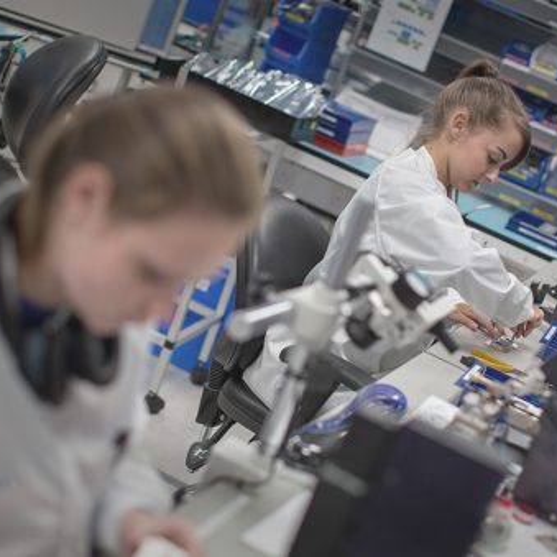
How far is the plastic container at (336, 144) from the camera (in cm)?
436.3
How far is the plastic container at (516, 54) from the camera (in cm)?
474.6
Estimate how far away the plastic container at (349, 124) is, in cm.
435.5
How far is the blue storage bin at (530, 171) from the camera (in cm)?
478.1
